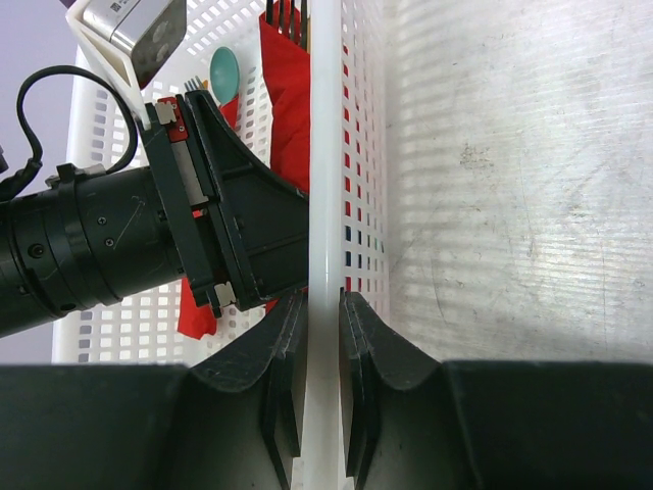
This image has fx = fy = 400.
The camera's distance to the surface at (x=537, y=260) comes out to 7.4 in.
The distance between the lens and the surface at (x=64, y=409) is 1.2 in.
Relative to the camera, the surface at (x=278, y=242) sits at a depth of 7.6 in.
The distance between the lens and the surface at (x=325, y=37) is 5.9 in.
Weighing the surface at (x=188, y=263) against the surface at (x=565, y=475) for camera distance, the nearer is the surface at (x=565, y=475).
The surface at (x=84, y=224) and the surface at (x=188, y=263) are 1.8 in apart.
The camera's distance to the surface at (x=84, y=224) comes out to 6.4 in.
A straight line from the surface at (x=537, y=260) to the surface at (x=565, y=475) would be 7.1 in long.
